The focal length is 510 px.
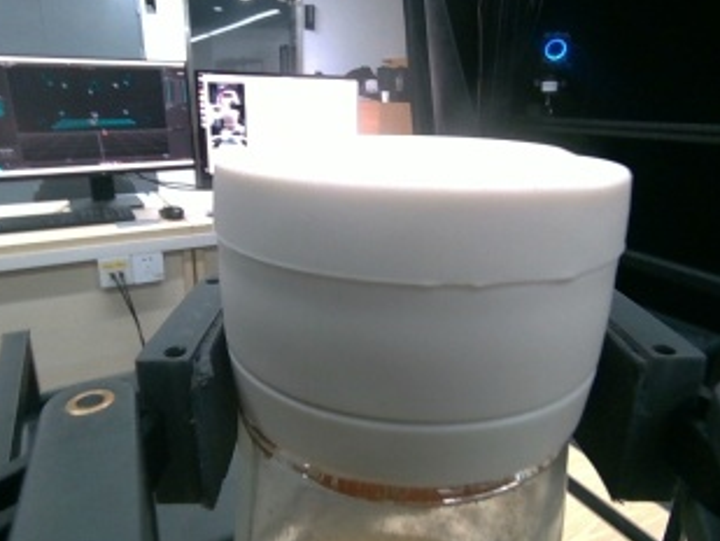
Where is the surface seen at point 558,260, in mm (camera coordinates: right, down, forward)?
(22, -1, 57)

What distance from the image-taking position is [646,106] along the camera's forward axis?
4.168ft

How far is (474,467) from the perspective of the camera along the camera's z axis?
0.07m

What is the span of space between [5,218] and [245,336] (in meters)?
1.67

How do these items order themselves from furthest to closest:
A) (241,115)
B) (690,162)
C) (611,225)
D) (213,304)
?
(241,115), (690,162), (213,304), (611,225)

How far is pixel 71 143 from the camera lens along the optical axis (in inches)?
60.35

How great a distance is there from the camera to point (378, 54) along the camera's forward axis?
3.77m

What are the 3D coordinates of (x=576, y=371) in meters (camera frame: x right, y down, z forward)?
(0.028, 0.013, 0.067)

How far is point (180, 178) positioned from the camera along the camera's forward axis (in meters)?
1.82

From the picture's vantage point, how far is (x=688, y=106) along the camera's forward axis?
46.82 inches

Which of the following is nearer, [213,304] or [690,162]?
[213,304]

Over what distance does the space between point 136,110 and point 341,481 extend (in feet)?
5.89

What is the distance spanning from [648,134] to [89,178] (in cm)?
168.0

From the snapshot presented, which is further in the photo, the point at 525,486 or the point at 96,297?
the point at 96,297

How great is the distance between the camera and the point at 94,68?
1525 millimetres

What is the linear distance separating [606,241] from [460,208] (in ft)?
0.07

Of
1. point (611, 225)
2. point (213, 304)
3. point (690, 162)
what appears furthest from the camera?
point (690, 162)

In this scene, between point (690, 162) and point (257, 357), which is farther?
point (690, 162)

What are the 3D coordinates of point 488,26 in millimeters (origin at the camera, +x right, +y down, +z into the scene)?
(364, -694, 1445)

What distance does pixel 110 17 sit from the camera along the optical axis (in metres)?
2.85

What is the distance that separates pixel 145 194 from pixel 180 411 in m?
1.90

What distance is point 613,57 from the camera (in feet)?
4.34

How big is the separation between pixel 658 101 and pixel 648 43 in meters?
0.14
